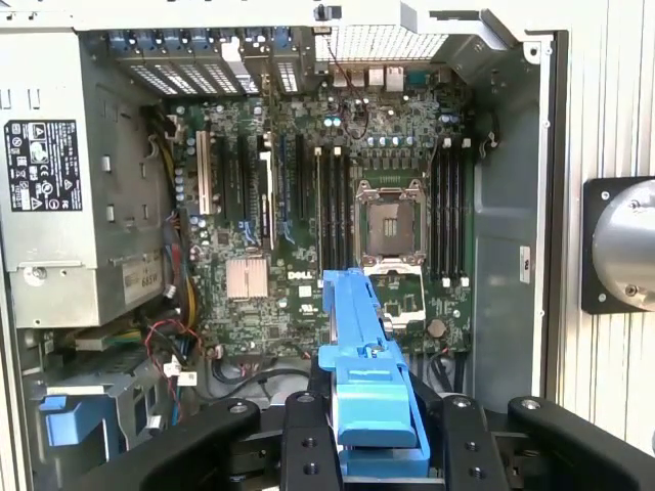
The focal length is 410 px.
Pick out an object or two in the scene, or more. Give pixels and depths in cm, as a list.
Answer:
- motherboard (297,205): 44.1 cm

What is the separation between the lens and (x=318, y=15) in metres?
0.278

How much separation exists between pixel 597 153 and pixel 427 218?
8.69 inches

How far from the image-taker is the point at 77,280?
0.298 metres

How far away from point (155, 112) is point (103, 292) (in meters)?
0.191

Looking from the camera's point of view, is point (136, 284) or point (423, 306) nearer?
point (136, 284)

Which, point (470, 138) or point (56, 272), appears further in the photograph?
point (470, 138)

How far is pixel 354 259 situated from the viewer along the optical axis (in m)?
0.448

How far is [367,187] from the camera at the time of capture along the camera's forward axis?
441 millimetres

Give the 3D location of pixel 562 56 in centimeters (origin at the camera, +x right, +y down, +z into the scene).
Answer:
(17.1, -14.1, 29.1)

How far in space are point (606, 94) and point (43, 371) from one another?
0.629 meters

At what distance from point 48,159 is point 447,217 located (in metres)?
0.370

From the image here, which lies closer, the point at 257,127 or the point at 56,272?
the point at 56,272

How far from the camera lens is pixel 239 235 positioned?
44.5 cm

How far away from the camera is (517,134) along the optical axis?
0.348 meters

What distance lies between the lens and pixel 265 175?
1.209 feet

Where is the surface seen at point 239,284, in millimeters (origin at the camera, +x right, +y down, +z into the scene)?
(-95, 37, 444)

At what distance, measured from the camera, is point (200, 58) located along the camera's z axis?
1.058ft
